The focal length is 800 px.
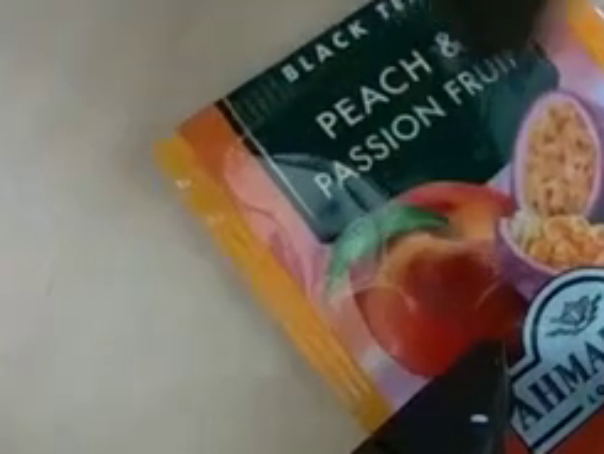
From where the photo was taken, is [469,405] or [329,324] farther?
[329,324]

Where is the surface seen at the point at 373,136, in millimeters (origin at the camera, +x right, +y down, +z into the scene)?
(10, -12, 106)

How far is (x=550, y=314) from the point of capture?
101mm

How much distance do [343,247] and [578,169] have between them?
3.3 centimetres

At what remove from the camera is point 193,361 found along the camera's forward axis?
0.11 metres

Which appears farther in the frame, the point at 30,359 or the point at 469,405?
the point at 30,359

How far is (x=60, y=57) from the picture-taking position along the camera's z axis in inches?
4.48

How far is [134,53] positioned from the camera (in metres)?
0.11

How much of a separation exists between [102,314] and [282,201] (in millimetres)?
27

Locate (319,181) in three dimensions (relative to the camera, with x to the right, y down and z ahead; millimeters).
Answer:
(3, -6, 106)

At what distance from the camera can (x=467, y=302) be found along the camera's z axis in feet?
0.34

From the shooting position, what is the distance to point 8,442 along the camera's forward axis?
106mm

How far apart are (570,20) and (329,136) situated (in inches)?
1.49

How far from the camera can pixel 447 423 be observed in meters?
0.08

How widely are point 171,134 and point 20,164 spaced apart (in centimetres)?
2.0

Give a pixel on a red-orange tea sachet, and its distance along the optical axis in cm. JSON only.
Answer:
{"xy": [486, 240], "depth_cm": 10.3}

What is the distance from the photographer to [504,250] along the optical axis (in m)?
0.10
